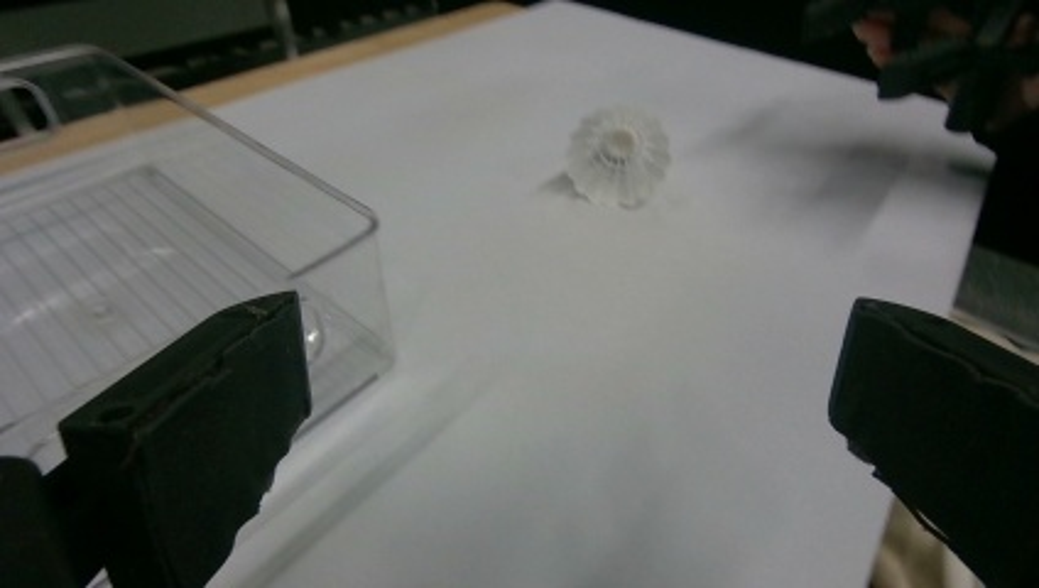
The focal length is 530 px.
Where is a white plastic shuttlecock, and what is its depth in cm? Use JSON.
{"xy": [618, 158], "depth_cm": 34.0}
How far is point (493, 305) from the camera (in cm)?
27.5
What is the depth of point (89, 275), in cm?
27.4
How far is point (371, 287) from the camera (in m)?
0.204
